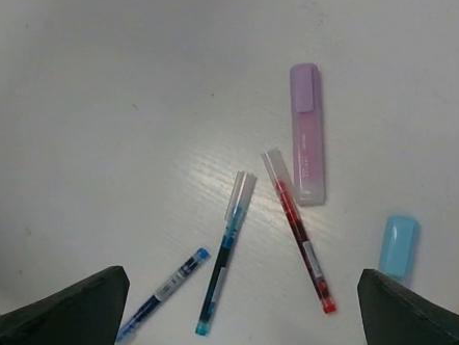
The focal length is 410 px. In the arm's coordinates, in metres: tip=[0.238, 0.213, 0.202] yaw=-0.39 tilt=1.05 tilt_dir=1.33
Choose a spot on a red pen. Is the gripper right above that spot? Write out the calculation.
Red pen: pixel (273, 160)
Spot straight below the gripper: (309, 284)
Gap right in the image ≈ -0.027 m
Gap up in the image ≈ 0.103 m
Image right, in the arm's axes = (cos(yaw), sin(yaw)) = (cos(-0.39), sin(-0.39)) = (0.925, -0.380)
Image up, in the arm's axes = (-sin(yaw), cos(yaw)) = (0.380, 0.925)
Move = gap right · image right + gap up · image up = -0.027 · (0.925, -0.380) + 0.103 · (0.380, 0.925) = (0.014, 0.106) m
Goal = tip + move = (0.238, 0.213) + (0.014, 0.106) = (0.252, 0.319) m
Distance to move = √(0.014² + 0.106²) = 0.107 m
Lined up (within 0.02 m)? 0.107 ≥ 0.02, so no
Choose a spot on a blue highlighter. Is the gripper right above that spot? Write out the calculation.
Blue highlighter: pixel (403, 228)
Spot straight below the gripper: (309, 284)
Gap right in the image ≈ 0.073 m
Gap up in the image ≈ 0.042 m
Image right, in the arm's axes = (cos(yaw), sin(yaw)) = (cos(-0.39), sin(-0.39)) = (0.925, -0.380)
Image up, in the arm's axes = (-sin(yaw), cos(yaw)) = (0.380, 0.925)
Move = gap right · image right + gap up · image up = 0.073 · (0.925, -0.380) + 0.042 · (0.380, 0.925) = (0.083, 0.011) m
Goal = tip + move = (0.238, 0.213) + (0.083, 0.011) = (0.321, 0.224) m
Distance to move = √(0.083² + 0.011²) = 0.084 m
Lined up (within 0.02 m)? 0.084 ≥ 0.02, so no
